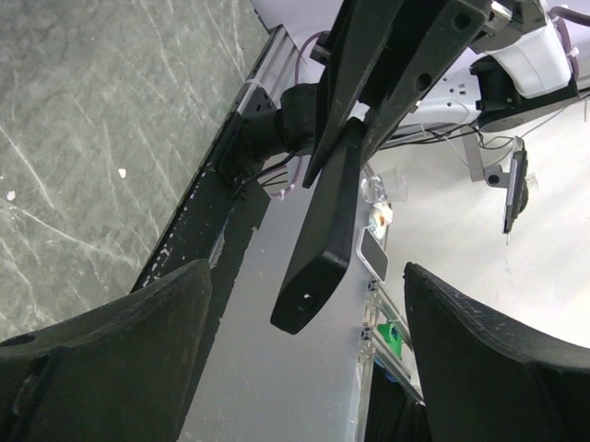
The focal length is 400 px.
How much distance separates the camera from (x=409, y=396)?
1.043 metres

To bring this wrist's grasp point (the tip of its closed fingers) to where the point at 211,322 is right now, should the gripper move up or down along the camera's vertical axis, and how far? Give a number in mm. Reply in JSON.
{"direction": "down", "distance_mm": 105}

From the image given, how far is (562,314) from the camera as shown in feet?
5.291

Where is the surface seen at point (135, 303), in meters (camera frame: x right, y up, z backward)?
(-0.040, -0.021, -0.102)

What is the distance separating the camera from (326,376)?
27.16 inches

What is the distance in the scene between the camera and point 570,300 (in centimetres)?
153.4

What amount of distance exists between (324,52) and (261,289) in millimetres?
392

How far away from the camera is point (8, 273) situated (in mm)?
326

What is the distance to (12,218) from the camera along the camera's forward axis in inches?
13.16

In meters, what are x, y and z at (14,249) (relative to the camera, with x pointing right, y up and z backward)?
(-0.224, -0.023, -0.332)

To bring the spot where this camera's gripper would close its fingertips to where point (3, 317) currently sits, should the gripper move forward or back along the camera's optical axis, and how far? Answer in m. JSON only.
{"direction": "forward", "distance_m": 0.169}

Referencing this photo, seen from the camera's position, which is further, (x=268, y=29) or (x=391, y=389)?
(x=391, y=389)

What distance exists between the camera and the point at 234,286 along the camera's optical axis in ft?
1.746

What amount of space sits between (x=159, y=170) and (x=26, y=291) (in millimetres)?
185

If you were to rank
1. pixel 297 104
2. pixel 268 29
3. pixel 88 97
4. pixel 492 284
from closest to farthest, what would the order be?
pixel 88 97, pixel 297 104, pixel 268 29, pixel 492 284

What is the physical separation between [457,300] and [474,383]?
0.027 metres

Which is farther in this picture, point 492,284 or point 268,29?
point 492,284

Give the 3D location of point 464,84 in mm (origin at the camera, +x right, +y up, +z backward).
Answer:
(225, 181, -512)

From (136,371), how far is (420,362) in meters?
0.079

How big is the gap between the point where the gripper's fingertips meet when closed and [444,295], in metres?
0.058

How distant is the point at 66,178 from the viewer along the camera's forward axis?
37.7 cm

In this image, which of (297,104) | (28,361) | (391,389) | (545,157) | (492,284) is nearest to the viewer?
(28,361)

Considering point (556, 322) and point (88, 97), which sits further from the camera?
point (556, 322)

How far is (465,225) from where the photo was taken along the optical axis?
1.346m

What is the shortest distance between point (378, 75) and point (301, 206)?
1.606 feet

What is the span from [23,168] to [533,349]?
394 millimetres

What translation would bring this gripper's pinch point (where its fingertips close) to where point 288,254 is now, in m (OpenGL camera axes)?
(-0.014, -0.036, -0.502)
